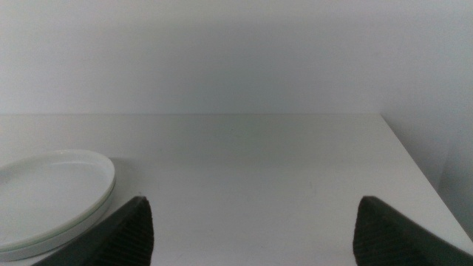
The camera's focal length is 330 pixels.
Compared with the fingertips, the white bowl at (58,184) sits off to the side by 0.245 meters left.
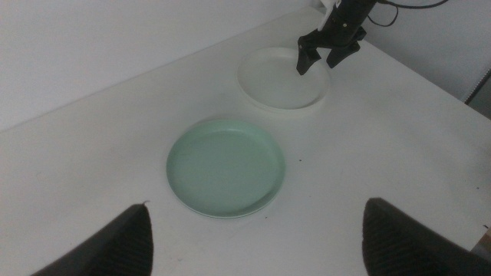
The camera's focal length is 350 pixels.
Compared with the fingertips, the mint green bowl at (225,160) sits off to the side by 0.035 meters left.
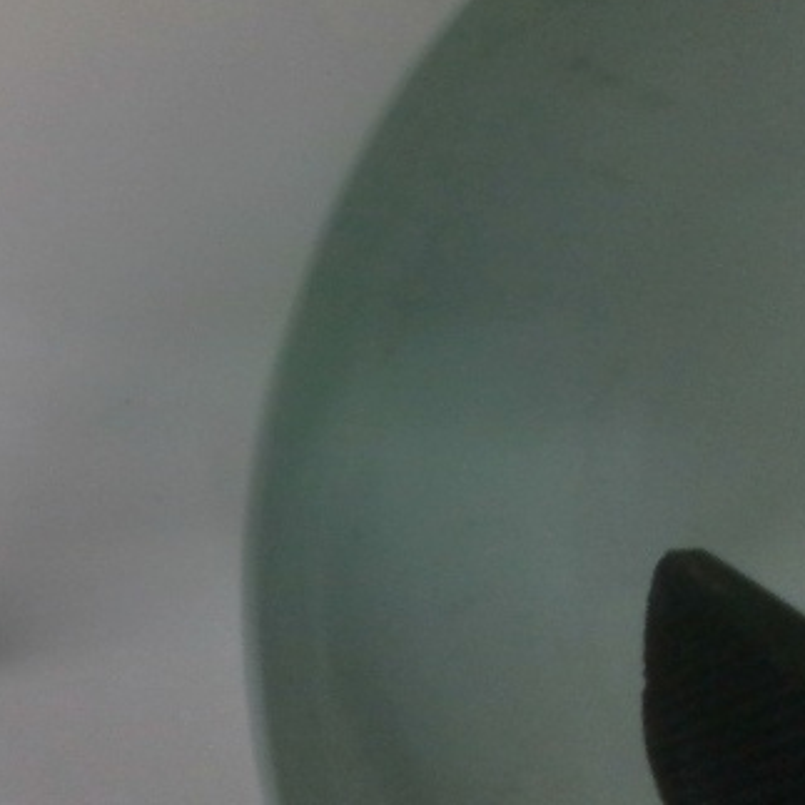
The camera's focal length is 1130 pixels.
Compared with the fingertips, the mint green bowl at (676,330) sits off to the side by 0.048 meters right.
